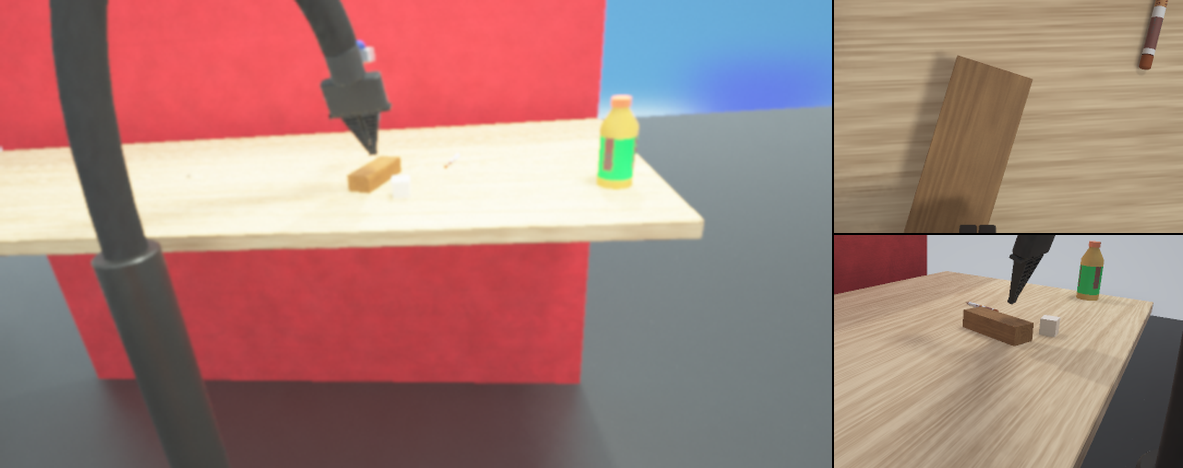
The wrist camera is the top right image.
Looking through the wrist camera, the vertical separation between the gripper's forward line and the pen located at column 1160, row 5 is 10.3 cm up.
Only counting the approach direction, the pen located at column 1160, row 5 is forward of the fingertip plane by 10.4 cm.
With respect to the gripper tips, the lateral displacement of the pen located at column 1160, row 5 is 12.5 cm to the right.
